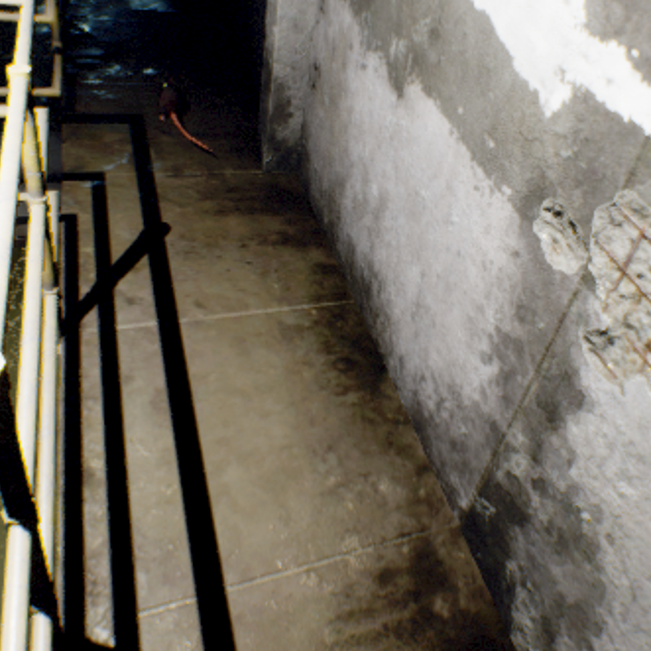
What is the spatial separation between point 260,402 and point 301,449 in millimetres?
287

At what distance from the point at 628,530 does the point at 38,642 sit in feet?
5.14

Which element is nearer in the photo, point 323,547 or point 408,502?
point 323,547

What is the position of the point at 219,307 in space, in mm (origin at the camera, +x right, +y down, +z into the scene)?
(-509, -110, 3185)

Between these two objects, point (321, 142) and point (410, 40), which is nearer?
point (410, 40)

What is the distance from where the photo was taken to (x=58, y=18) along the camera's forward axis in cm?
417

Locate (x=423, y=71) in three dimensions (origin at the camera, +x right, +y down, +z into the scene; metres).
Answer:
(0.38, -0.98, 2.28)

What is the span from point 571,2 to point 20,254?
4.25 metres

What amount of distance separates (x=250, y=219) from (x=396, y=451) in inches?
65.9

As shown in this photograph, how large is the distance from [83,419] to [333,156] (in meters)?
1.79

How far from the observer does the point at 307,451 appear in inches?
106

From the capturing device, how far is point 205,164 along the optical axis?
159 inches

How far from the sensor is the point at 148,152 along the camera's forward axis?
4035 millimetres

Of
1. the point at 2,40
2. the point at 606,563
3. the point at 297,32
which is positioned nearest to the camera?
the point at 606,563

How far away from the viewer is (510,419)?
6.87 ft

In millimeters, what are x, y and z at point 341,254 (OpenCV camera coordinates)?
(98, -410, 3478)

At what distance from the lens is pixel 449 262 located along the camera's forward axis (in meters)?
2.33

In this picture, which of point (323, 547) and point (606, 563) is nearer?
point (606, 563)

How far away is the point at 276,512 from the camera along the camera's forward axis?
8.22ft

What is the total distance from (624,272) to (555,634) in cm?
120

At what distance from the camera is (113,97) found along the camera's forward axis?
4454 mm

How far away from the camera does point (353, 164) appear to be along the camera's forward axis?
10.3 ft

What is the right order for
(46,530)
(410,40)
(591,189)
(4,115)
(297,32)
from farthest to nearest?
(297,32) → (4,115) → (410,40) → (46,530) → (591,189)
